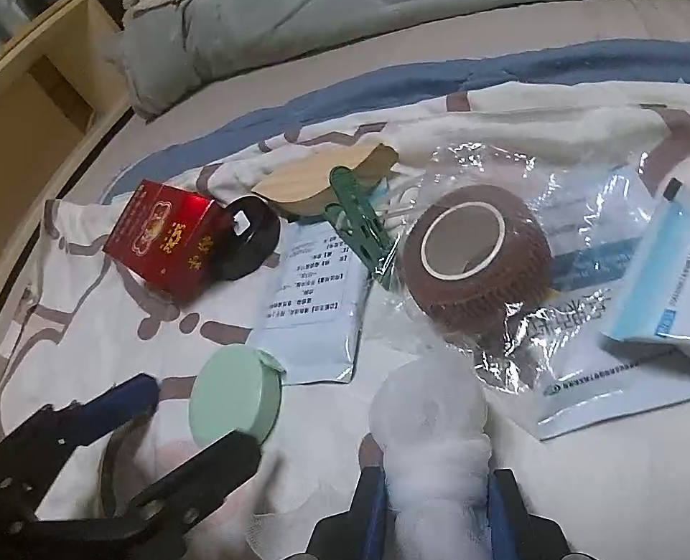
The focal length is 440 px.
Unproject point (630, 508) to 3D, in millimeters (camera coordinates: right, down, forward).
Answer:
(75, 59, 89)

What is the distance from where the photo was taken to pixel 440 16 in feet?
1.33

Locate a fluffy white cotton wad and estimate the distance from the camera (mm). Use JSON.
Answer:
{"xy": [439, 472], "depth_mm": 103}

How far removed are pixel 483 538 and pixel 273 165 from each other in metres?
0.23

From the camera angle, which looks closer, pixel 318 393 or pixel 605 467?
pixel 605 467

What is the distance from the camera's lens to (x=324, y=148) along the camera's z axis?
9.18 inches

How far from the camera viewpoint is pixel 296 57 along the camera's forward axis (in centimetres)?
51.6

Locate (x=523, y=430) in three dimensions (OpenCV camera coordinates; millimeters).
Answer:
(53, 44, 118)

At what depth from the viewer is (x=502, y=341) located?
13.4 cm

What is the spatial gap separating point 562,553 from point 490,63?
0.833 feet

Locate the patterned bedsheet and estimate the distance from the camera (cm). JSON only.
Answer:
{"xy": [686, 486], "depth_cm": 8.3}

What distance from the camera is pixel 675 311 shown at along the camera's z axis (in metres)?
0.10

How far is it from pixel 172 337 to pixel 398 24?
1.279 feet

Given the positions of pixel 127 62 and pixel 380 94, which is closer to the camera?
pixel 380 94

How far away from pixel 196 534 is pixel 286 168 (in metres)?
0.19

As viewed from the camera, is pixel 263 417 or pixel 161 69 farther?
pixel 161 69

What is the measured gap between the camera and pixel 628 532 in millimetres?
85

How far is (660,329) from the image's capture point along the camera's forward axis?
0.319 ft

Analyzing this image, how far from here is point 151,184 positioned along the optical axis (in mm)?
269
